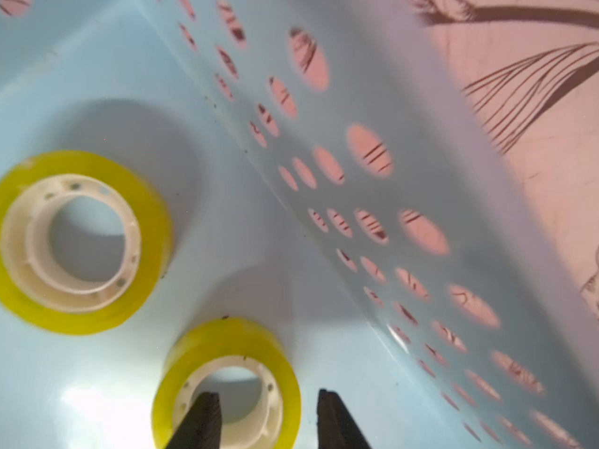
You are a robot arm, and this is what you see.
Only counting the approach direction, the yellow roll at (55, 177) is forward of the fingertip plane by 0.020m.
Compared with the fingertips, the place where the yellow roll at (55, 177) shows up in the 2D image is higher.
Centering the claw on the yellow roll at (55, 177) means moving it 0.058m left and 0.062m up.
